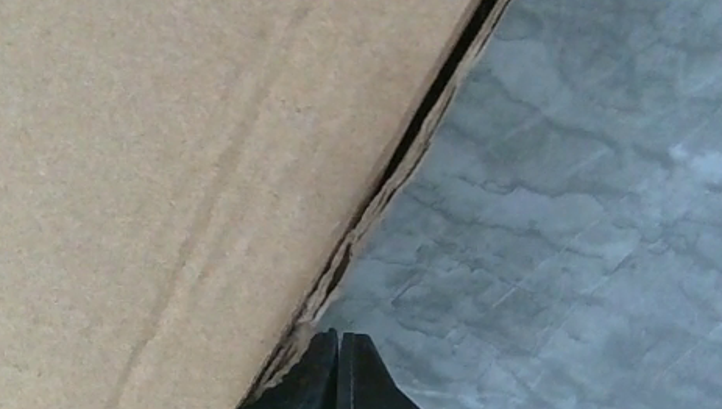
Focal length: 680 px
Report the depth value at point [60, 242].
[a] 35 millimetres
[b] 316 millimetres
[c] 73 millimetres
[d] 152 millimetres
d
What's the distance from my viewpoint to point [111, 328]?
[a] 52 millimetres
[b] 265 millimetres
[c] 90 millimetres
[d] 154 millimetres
d
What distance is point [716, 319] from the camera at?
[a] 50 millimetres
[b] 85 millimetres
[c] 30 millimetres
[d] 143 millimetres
d
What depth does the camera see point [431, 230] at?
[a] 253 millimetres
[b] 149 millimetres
b
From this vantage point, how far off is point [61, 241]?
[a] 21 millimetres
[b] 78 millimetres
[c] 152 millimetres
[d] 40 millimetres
c
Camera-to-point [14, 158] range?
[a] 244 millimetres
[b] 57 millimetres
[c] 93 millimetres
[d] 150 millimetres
d
